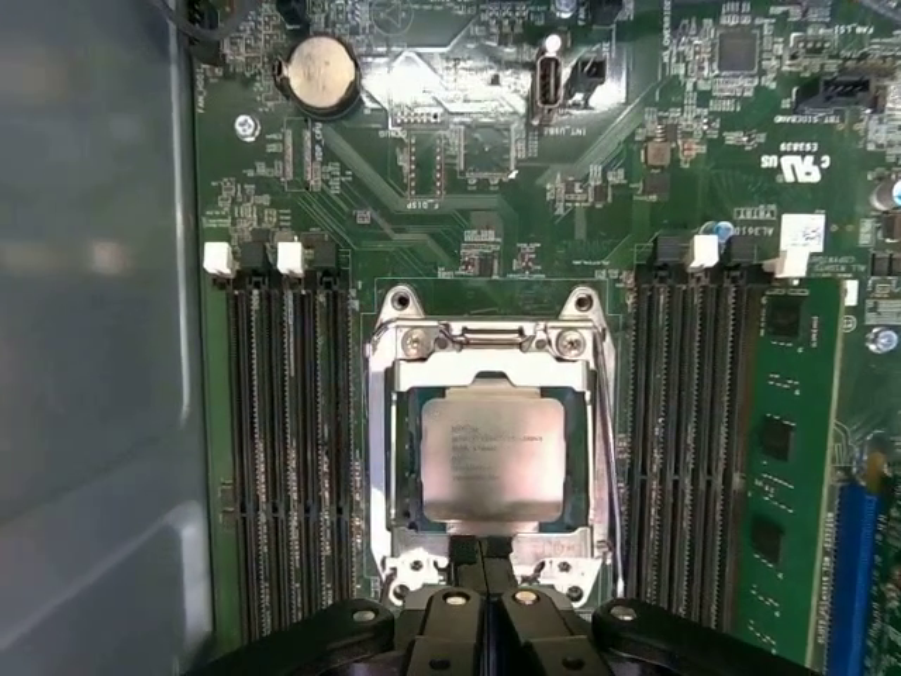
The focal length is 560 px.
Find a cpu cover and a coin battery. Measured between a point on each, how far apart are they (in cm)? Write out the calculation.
Cpu cover: at (399, 466), depth ~ 17.6 cm
Coin battery: at (320, 71), depth ~ 16.0 cm
Difference in the image plane ~ 11.9 cm
Depth difference = 17.6 - 16.0 = 1.6 cm
Distance = sqrt(difference in the image plane**2 + depth difference**2) = sqrt(11.9**2 + 1.6**2) = 12.0 cm
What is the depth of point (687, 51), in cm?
16.4
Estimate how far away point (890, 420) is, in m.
0.173
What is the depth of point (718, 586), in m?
0.178
